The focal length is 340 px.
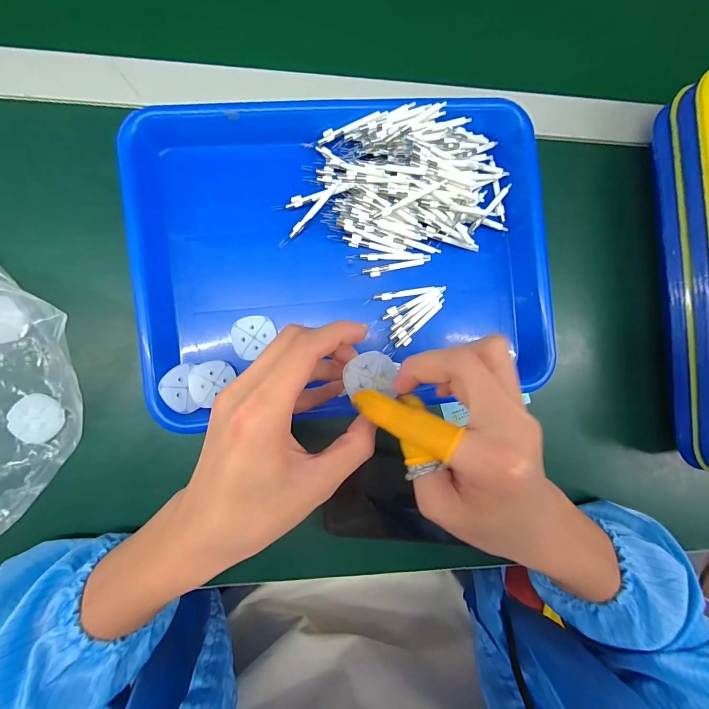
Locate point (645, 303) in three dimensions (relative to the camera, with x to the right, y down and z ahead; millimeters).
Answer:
(283, -49, 333)

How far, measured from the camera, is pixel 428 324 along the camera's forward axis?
300 mm

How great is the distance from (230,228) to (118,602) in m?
0.260

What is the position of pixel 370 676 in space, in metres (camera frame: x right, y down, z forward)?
(0.012, 0.248, 0.263)

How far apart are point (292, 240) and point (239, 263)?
47 mm

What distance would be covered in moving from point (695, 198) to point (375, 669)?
459mm

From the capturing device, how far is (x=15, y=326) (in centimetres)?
25.8

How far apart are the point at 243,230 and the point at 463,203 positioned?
0.610ft

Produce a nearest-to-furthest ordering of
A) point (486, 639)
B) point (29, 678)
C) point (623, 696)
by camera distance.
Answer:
point (29, 678), point (623, 696), point (486, 639)

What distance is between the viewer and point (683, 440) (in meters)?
0.297

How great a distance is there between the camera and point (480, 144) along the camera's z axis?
0.300 m

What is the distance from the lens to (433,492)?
7.43 inches

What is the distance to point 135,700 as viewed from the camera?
231 millimetres

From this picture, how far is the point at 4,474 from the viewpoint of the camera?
266 mm

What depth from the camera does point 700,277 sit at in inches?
11.05

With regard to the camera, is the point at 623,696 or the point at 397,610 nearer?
the point at 623,696

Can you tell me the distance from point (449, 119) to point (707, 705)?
43.2 cm

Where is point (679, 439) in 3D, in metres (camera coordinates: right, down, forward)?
(0.287, 0.075, 0.302)

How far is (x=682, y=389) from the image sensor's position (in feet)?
0.971

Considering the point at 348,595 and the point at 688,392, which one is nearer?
the point at 688,392

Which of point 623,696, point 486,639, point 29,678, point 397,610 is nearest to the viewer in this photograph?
point 29,678

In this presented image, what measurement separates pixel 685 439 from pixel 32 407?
1.748 ft

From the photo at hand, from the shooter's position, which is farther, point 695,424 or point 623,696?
point 695,424
